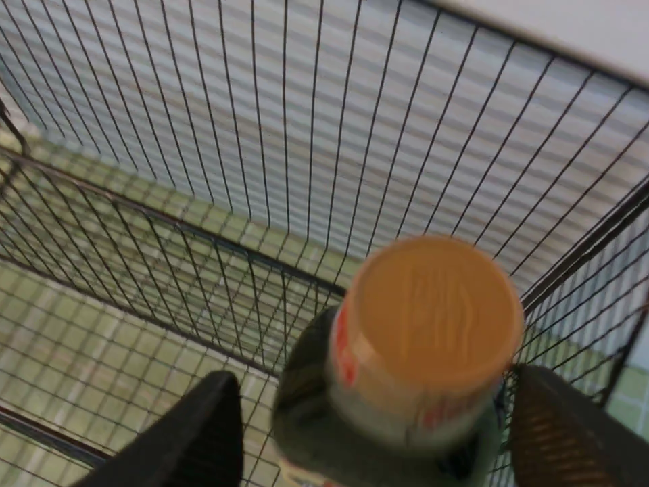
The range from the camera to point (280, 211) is 0.427 meters.
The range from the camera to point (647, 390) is 0.414 meters.
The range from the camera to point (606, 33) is 0.207 meters.
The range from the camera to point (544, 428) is 0.098 meters.
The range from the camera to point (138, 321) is 0.416 meters.
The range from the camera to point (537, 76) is 0.234 meters.
